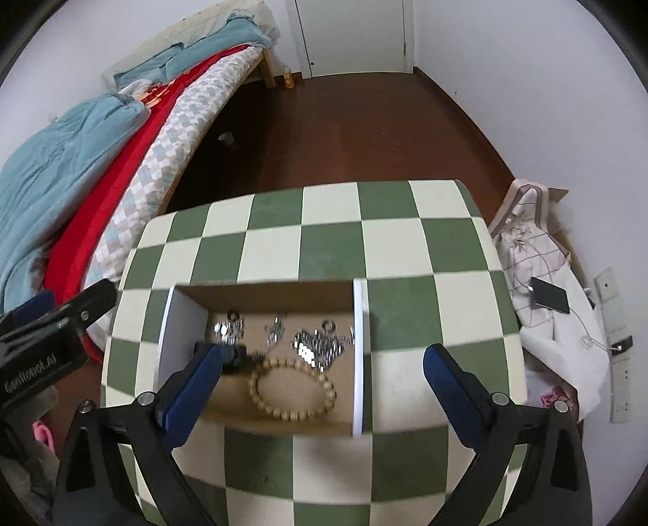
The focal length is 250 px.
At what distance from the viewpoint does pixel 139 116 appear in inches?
20.25

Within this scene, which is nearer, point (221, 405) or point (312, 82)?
point (221, 405)

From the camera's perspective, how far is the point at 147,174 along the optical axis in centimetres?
44.7

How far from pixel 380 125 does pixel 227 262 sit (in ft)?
3.893

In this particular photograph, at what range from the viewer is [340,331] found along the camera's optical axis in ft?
0.794

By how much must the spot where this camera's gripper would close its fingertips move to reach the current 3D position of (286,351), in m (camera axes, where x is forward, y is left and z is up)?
(0.111, 0.038, -0.040)

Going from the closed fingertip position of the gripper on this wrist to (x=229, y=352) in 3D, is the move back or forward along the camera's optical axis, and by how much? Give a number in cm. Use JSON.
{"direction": "forward", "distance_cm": 6.4}

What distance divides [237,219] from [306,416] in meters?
0.266

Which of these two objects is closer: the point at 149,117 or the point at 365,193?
the point at 365,193

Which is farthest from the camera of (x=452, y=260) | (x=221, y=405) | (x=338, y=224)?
(x=338, y=224)

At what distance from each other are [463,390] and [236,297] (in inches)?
8.08

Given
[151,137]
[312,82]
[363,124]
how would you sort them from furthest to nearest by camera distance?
[312,82], [363,124], [151,137]

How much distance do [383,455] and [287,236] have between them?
26.6cm

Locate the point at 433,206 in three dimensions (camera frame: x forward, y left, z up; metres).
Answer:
(0.297, -0.146, 0.090)

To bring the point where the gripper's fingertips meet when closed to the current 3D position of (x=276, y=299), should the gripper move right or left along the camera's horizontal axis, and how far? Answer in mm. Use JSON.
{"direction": "left", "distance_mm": 44}

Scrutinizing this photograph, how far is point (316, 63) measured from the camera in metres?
1.458

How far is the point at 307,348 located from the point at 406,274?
0.424 ft

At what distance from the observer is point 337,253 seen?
0.284 m

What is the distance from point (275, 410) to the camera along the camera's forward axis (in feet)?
0.698

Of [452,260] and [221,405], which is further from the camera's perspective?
[452,260]

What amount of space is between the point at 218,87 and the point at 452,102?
1.300 meters

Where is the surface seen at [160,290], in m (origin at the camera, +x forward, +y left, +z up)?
(0.297, 0.227, -0.022)

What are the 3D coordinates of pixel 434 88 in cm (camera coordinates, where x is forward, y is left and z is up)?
(125.4, -78.6, 130.6)

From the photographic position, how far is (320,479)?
17.8cm

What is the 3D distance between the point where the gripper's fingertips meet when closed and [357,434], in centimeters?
7.3

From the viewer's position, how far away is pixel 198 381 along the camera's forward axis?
0.081 meters

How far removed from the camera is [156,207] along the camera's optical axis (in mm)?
449
